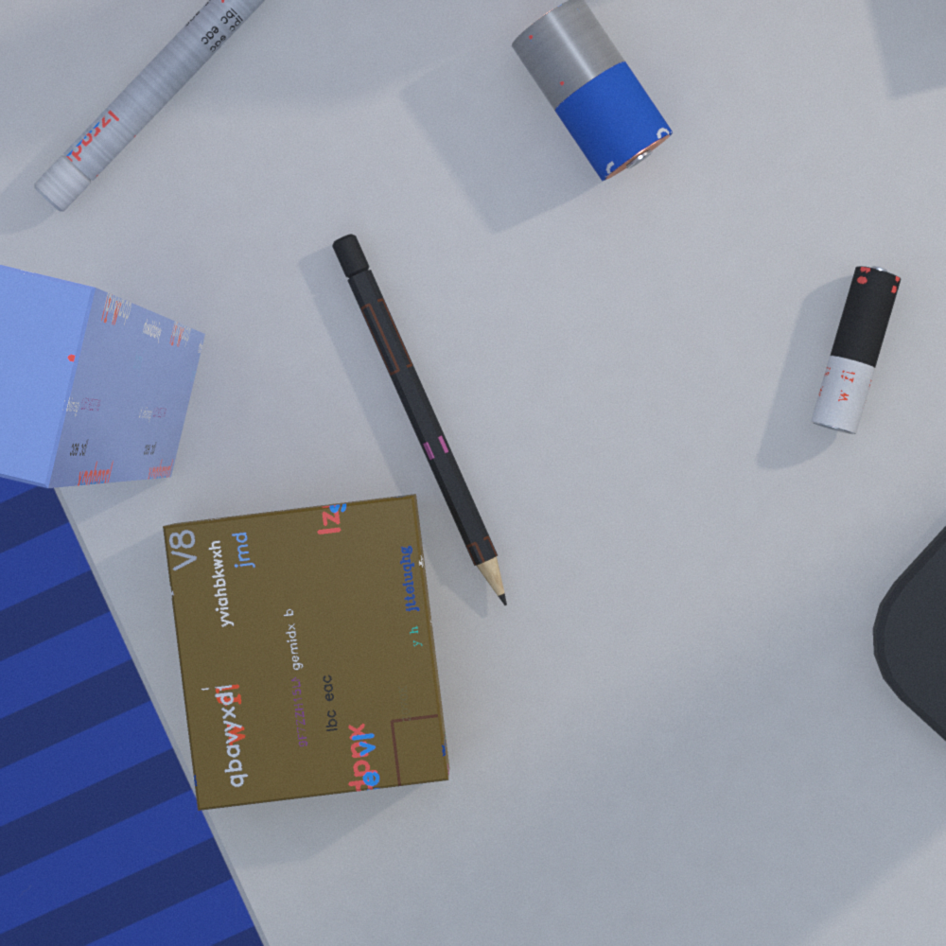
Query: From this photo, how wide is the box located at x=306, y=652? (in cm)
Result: 7.6cm.
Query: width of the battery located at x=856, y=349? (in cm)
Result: 1.4cm.
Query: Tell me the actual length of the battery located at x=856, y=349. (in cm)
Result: 5.1cm.
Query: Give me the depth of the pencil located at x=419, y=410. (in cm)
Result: 66.7cm.
